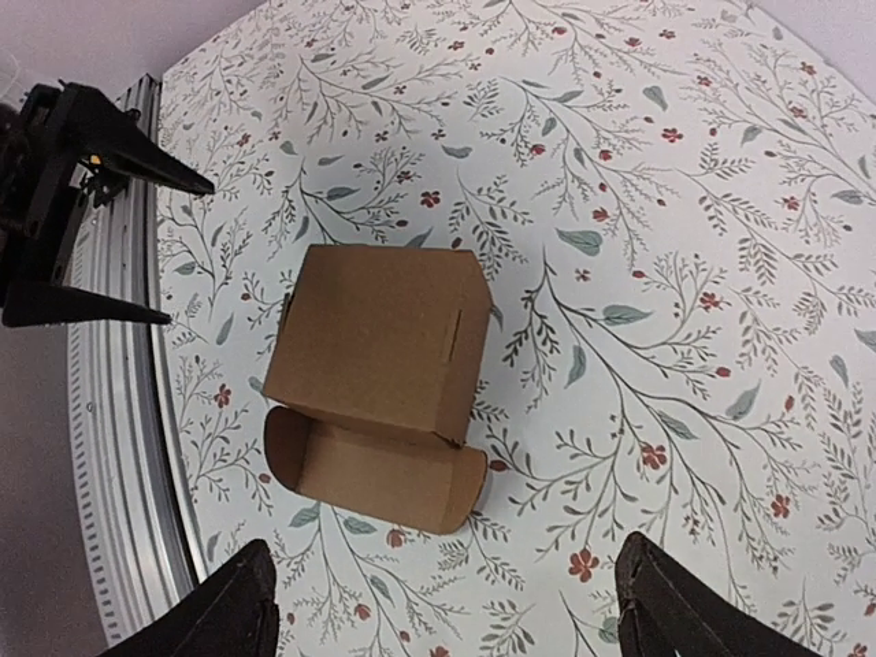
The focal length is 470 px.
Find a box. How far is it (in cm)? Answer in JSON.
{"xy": [375, 363], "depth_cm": 24.4}
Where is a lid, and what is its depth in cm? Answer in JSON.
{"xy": [420, 486], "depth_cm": 27.7}
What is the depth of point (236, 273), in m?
0.386
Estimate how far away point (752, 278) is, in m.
0.263
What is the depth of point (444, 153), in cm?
36.7
